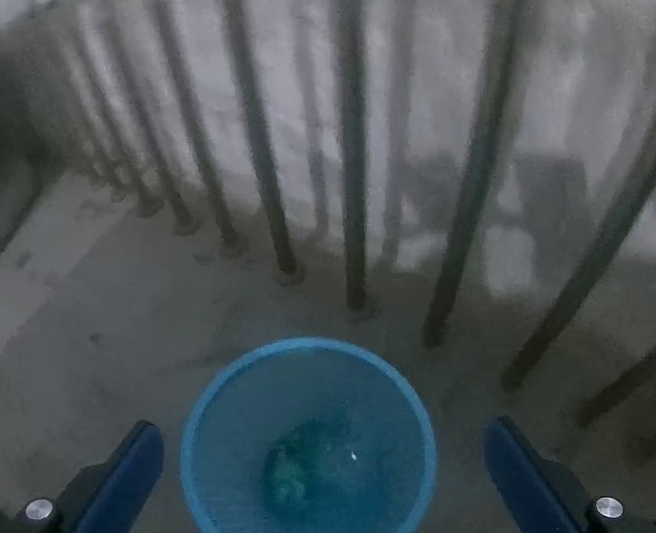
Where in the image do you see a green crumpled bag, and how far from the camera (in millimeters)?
(293, 467), 465 millimeters

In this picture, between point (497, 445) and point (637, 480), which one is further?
point (637, 480)

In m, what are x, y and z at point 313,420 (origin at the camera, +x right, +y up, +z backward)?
(-0.020, -0.209, -0.509)

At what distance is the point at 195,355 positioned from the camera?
0.650 m

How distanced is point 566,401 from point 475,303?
228mm

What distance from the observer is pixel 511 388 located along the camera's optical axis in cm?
56.4

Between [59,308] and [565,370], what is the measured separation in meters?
1.021

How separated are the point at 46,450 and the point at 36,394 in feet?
0.424

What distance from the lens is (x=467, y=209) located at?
388mm

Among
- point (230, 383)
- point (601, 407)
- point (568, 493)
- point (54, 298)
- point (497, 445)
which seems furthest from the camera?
point (54, 298)

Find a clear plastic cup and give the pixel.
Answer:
[348,464]

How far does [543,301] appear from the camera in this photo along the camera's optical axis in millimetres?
552

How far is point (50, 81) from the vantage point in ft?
2.854

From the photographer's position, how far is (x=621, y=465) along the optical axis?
448mm

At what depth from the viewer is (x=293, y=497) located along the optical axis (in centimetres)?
43.1

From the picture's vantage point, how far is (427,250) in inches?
25.42

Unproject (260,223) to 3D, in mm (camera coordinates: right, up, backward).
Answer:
(-144, 94, -844)

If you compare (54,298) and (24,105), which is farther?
(24,105)

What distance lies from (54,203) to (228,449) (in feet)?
3.489
